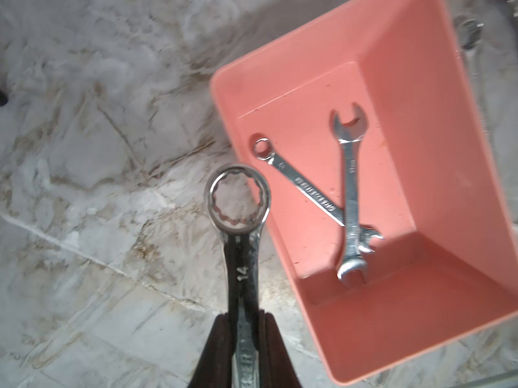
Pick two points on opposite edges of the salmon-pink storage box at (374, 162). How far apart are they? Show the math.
True size ≈ 24.5 cm
Edge pixels: (315, 19), (448, 341)
Apparent size = √((448 − 315)² + (341 − 19)²) = 348 px
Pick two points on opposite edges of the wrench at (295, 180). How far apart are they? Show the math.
True size ≈ 12.3 cm
Edge pixels: (255, 142), (343, 225)
Apparent size = √((343 − 255)² + (225 − 142)²) = 121 px
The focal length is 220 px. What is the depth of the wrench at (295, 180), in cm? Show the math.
Depth = focal length × true size ÷ apparent size = 220 × 12.3 ÷ 121 = 22.4 cm
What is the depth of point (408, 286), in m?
0.221
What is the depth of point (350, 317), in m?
0.221
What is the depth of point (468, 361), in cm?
25.4
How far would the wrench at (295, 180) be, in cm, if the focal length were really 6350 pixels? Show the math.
Depth = focal length × true size ÷ apparent size = 6350 × 12.3 ÷ 121 = 645.5 cm
